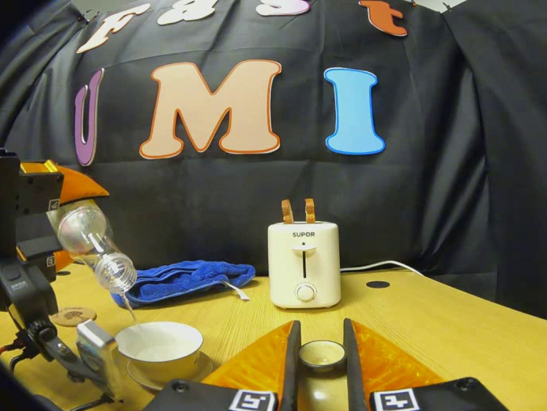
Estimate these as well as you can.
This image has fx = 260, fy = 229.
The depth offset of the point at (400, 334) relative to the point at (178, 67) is -36.3 centimetres.
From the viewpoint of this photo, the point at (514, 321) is 20.9 centimetres away.
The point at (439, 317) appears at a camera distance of 30.0 centimetres.
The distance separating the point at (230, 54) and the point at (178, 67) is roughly 16.5 centimetres.
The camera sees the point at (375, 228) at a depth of 64.2 centimetres.
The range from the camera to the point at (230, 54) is 65.0 centimetres.
